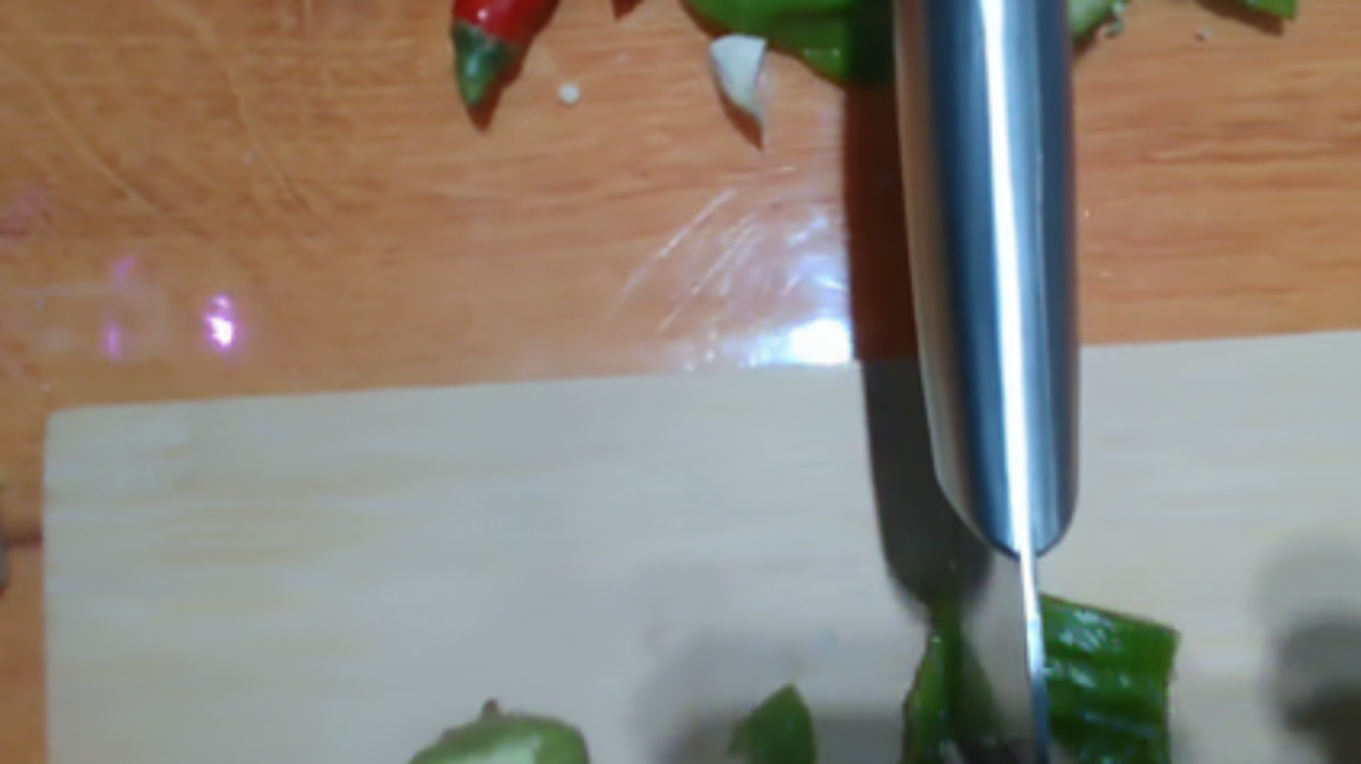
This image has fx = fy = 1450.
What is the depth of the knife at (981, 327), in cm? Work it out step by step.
True span ≈ 2.1 cm
Endpoints: (918, 330), (1075, 325)
Apparent span = √((1075 - 918)² + (330 - 325)²) = 157 px
Depth = focal length × true span / apparent span = 1450 × 2.1 / 157 = 19.4 cm
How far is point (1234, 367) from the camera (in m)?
0.279
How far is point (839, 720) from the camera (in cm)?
27.2
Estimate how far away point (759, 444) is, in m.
0.278
